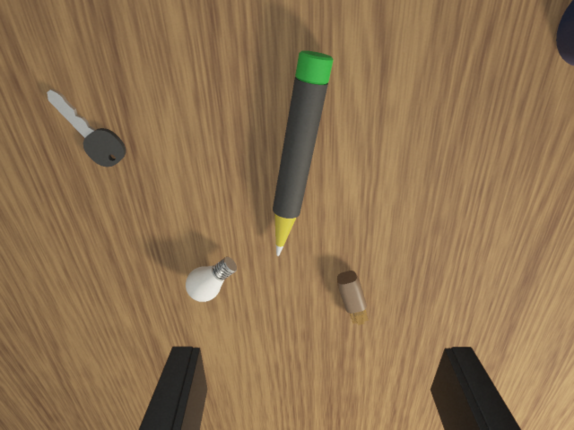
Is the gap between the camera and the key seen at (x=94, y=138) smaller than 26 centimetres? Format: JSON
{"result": true}
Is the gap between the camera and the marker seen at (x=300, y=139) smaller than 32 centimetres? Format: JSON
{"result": true}
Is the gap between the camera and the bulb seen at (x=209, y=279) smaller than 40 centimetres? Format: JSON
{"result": true}
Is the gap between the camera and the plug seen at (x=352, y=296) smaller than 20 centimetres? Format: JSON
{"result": false}
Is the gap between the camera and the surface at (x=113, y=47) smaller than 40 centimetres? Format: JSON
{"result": true}
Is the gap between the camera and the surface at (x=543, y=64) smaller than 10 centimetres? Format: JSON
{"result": false}
